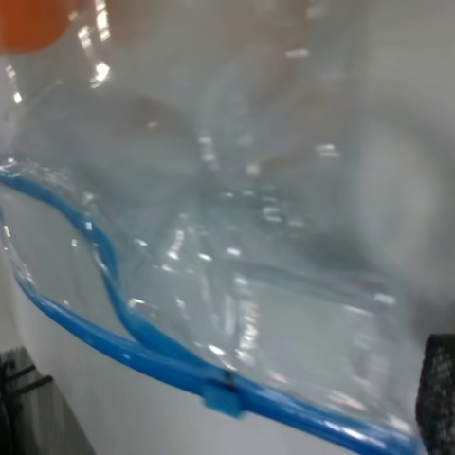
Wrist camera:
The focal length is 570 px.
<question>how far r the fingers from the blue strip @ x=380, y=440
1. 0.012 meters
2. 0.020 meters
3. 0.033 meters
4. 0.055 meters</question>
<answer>4. 0.055 meters</answer>
